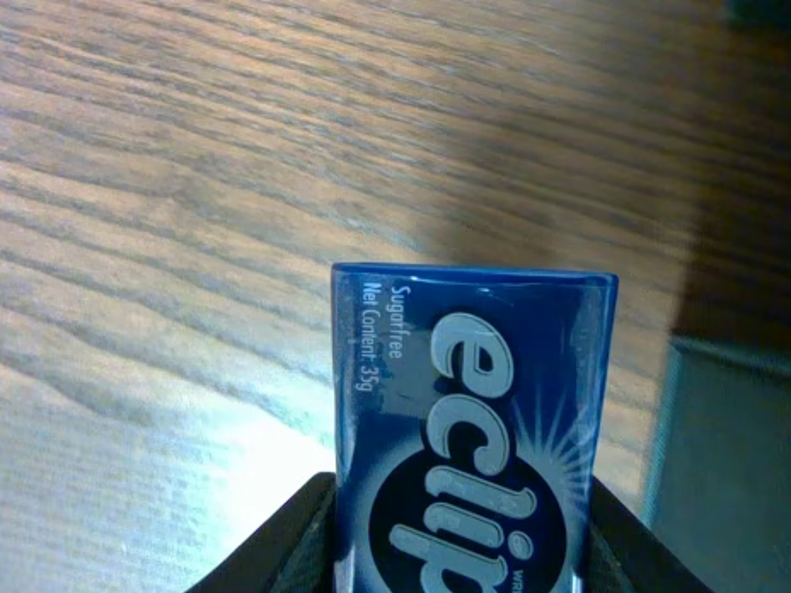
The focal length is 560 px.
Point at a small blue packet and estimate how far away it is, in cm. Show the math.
Location: (471, 346)
Edge pixels: (336, 438), (597, 438)
Size in pixels = 597 − 336 = 261 px
Actual size ≈ 3.5 cm
Depth = focal length × actual size / size in pixels = 560 × 3.5 / 261 = 7.5 cm
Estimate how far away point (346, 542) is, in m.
0.08
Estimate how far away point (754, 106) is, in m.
0.16
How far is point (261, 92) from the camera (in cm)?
16.2
